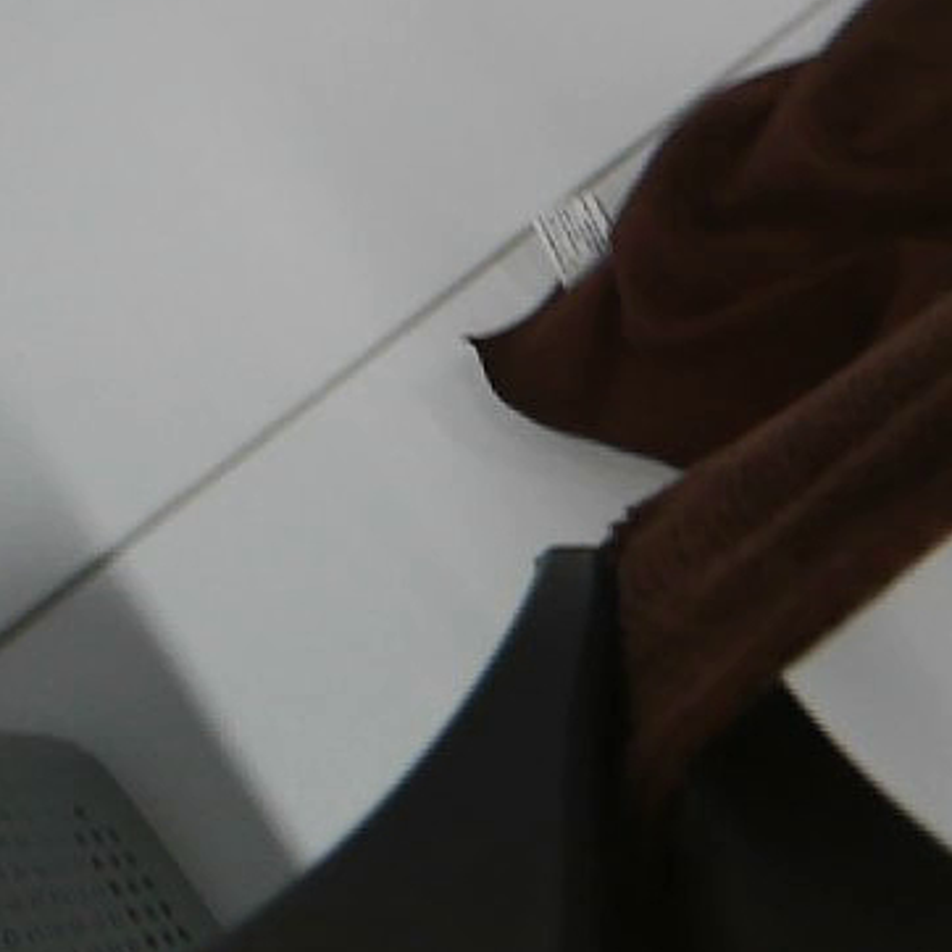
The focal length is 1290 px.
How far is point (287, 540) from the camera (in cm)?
49.2
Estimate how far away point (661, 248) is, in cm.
48.4
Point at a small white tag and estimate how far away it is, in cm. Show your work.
Pixel: (571, 235)
Opposite edges: (547, 255), (608, 214)
Size in the image = sqrt((608 - 547)**2 + (255 - 214)**2) = 73 px
Physical size ~ 2.9 cm
Distance = focal length * physical size / size in the image = 1290 * 2.9 / 73 = 51.2 cm
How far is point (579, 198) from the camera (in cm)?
51.0
